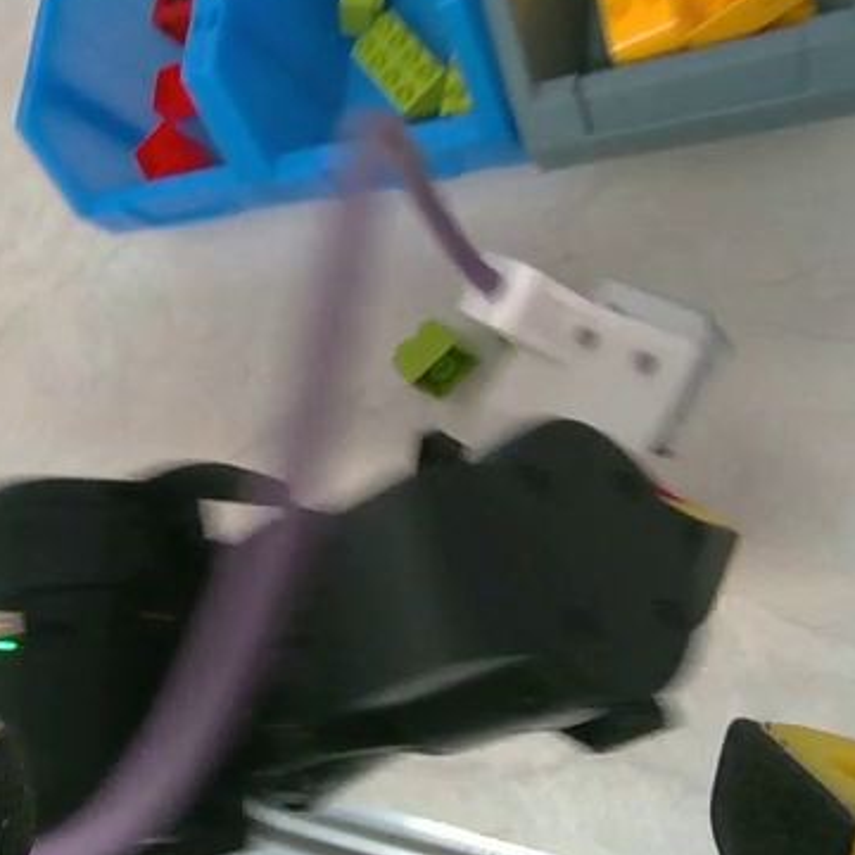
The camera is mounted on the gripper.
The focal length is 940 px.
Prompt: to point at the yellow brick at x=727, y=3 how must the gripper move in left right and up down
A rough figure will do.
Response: 0.16 m right, then 0.06 m up.

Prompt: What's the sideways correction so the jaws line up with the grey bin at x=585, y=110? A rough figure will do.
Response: 0.10 m right.

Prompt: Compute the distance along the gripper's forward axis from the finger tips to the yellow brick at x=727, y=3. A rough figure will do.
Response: 0.37 m.

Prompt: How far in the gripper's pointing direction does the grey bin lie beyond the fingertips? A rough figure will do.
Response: 0.37 m.

